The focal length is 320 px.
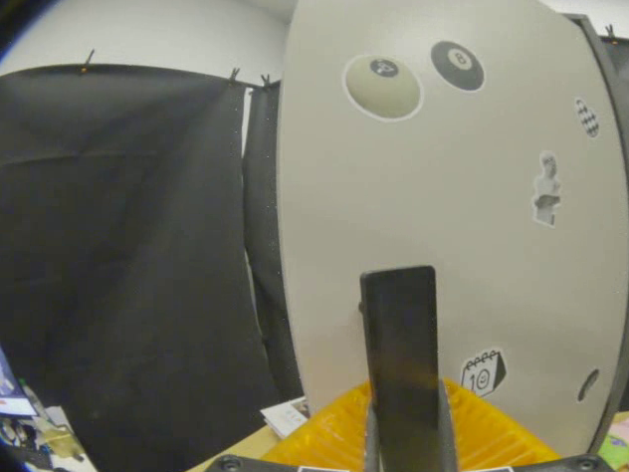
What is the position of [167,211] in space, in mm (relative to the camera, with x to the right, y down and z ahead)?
(-510, -100, 1008)

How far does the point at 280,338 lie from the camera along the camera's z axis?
1133 millimetres

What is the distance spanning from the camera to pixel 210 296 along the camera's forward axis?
1057 mm

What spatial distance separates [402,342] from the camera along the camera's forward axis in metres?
0.11

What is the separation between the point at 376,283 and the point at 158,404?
1.16 m

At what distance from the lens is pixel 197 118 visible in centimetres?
108.0

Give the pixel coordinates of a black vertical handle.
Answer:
(401, 344)

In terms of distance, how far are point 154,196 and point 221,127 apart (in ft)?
1.28

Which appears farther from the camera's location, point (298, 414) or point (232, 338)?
point (232, 338)

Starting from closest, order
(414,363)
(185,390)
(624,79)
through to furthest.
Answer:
(414,363) → (624,79) → (185,390)

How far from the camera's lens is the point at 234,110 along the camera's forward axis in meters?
1.18

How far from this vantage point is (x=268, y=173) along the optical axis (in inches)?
45.59

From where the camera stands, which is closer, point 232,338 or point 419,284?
point 419,284

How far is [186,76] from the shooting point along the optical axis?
1.03 m

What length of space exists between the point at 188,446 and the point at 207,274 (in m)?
0.76

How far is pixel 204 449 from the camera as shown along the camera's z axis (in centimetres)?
90.3

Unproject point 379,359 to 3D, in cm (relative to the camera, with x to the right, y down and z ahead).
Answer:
(2.3, 5.4, 11.1)

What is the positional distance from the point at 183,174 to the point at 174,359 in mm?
709
